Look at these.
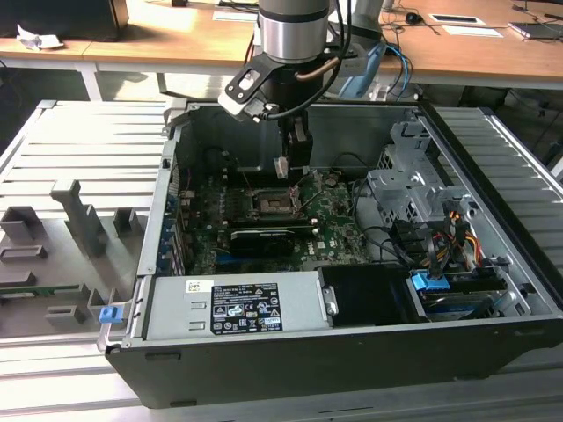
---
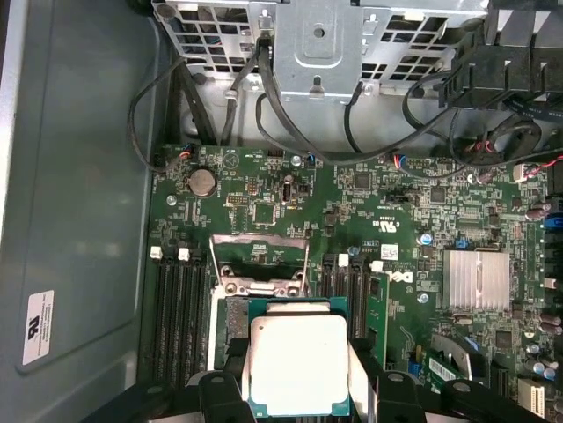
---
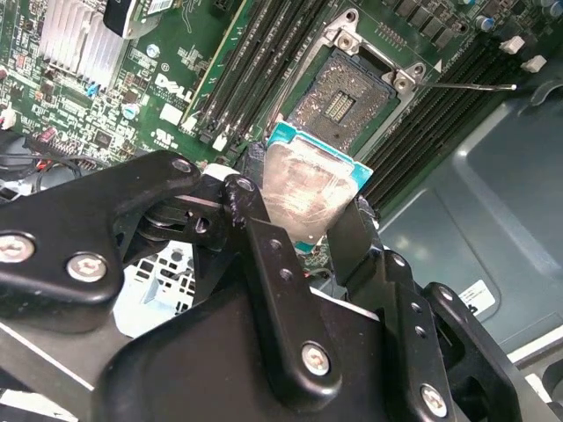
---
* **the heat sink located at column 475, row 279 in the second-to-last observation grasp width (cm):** 4.7
